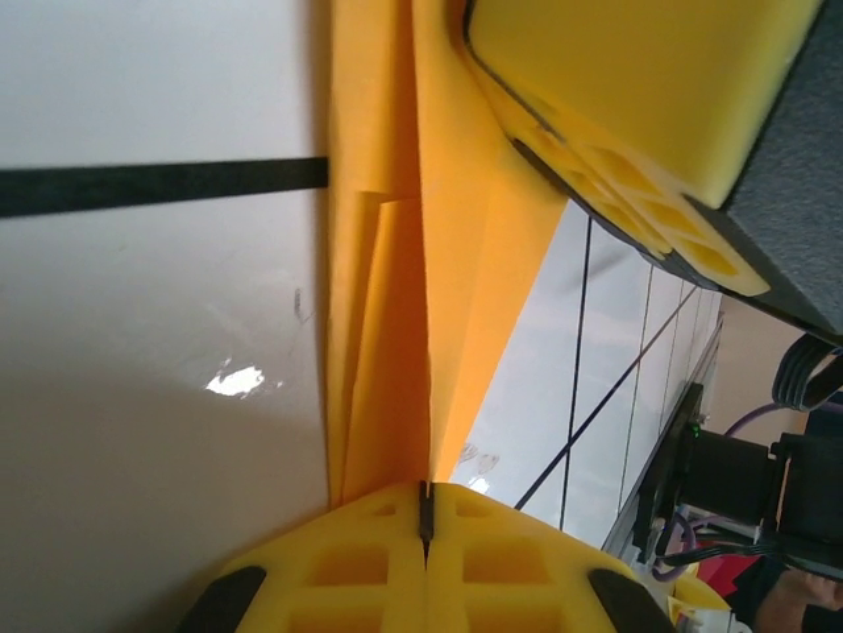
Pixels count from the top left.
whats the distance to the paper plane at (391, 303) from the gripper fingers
The paper plane at (391, 303) lies roughly 3.9 cm from the fingertips.

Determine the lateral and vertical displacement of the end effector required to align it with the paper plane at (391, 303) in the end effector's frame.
Aligning the claw with the paper plane at (391, 303) in the gripper frame takes 0.6 cm left and 3.8 cm up.

